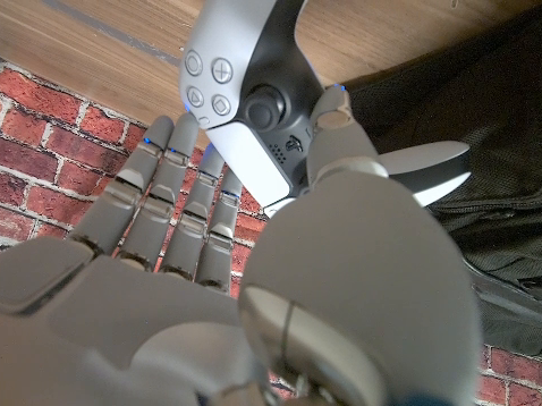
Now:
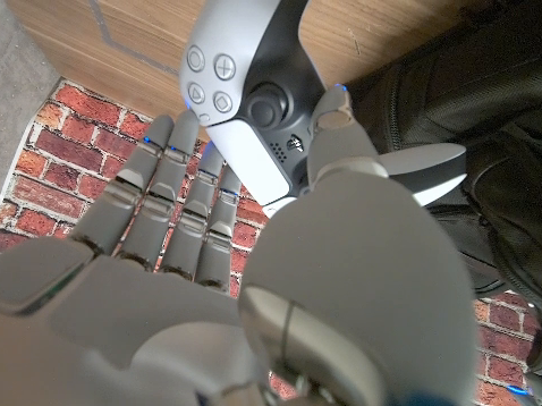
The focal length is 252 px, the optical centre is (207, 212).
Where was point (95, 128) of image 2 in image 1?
[48, 126]
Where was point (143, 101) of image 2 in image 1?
[107, 91]
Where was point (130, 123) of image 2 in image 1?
[94, 119]
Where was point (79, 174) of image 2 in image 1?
[27, 184]
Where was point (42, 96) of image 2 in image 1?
out of view
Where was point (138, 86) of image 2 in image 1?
[100, 71]
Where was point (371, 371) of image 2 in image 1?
on the gripper
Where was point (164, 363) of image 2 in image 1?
moved
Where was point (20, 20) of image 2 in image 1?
out of view
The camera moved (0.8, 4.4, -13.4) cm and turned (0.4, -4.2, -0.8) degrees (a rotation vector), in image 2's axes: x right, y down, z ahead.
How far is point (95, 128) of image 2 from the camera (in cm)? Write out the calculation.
In image 1: (48, 126)
Lens distortion: small, but non-square pixels can throw off triangulation
Depth ≈ 73.2 cm
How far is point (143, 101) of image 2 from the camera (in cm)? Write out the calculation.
In image 1: (107, 91)
Lens distortion: small, but non-square pixels can throw off triangulation
Depth ≈ 65.2 cm
